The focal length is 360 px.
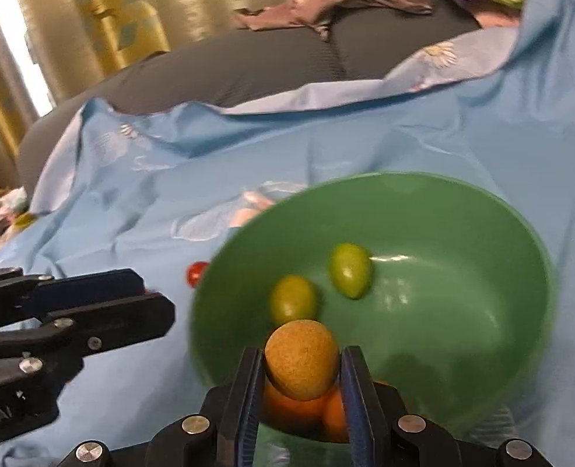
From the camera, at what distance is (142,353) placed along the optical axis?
0.931ft

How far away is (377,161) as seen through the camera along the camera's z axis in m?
0.40

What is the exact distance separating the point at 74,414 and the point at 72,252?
247mm

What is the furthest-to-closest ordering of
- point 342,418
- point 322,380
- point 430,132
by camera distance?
point 430,132 > point 342,418 > point 322,380

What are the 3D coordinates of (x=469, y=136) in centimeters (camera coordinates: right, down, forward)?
(24.1, -13.4, 42.6)

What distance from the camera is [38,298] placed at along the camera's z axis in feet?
0.41

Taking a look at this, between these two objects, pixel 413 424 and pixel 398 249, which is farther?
pixel 398 249

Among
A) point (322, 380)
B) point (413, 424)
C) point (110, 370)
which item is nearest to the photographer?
point (413, 424)

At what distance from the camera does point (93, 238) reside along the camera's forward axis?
430 mm

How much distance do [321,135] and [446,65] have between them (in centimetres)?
23.4

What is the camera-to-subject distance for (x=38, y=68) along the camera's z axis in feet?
3.01

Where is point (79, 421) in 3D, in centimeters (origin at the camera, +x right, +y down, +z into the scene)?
(-18.0, 15.4, 23.7)

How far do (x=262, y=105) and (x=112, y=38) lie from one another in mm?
677

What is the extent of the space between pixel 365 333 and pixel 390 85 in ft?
1.40

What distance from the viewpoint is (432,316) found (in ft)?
0.76

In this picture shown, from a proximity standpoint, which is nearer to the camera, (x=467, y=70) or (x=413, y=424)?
(x=413, y=424)

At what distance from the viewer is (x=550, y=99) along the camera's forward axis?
16.91 inches

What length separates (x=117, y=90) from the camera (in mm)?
620

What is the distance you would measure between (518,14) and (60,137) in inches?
36.37

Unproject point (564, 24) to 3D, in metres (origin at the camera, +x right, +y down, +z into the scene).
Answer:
(0.443, -0.359, 0.383)

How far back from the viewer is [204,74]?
60.1 cm

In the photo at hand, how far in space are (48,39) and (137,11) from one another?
30.5 centimetres

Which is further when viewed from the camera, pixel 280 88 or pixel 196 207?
pixel 280 88
